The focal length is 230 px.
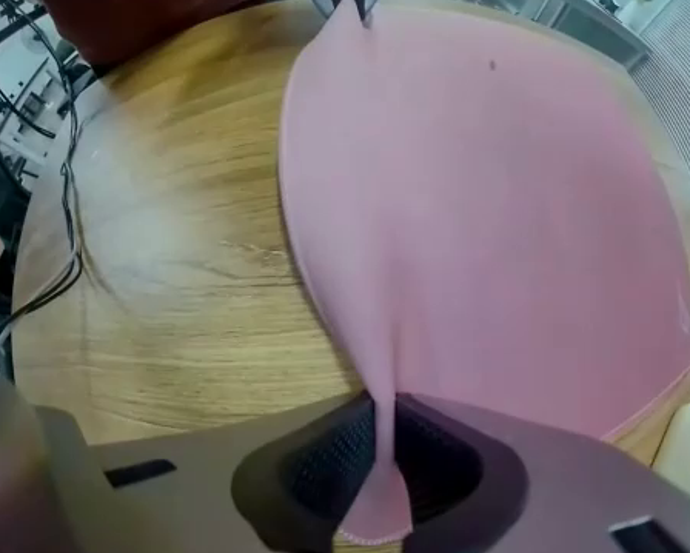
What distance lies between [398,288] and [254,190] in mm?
108

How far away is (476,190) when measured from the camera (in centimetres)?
11.6

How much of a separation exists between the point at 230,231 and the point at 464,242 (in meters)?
0.137

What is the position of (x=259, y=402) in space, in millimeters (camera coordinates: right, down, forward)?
(-49, 69, 120)

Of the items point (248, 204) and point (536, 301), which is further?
point (248, 204)

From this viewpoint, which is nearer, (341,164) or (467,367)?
(467,367)

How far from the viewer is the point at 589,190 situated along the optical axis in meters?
0.106

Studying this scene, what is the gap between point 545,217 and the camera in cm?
10.9

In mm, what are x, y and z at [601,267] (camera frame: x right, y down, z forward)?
(169, -7, 99)

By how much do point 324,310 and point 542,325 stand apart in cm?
12.6

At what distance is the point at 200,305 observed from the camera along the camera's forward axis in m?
0.132

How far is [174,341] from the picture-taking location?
0.427 feet

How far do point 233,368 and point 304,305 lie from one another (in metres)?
0.055

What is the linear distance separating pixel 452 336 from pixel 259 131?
18.4 cm

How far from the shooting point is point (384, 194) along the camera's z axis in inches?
4.77

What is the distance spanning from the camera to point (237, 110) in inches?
6.21

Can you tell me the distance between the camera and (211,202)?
144 mm

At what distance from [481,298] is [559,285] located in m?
0.056

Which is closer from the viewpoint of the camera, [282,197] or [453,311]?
[453,311]

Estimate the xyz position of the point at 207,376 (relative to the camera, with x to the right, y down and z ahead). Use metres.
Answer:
(-0.082, 0.058, 0.125)

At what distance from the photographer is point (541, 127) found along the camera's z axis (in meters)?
0.115
